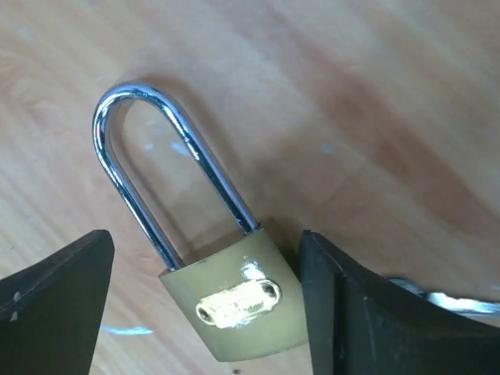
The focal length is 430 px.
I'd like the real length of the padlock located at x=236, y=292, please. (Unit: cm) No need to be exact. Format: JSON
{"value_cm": 12}
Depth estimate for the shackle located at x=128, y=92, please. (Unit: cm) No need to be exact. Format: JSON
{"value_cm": 16}
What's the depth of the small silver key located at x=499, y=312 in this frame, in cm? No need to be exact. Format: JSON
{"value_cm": 13}
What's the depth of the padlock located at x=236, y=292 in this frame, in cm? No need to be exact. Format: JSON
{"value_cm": 16}
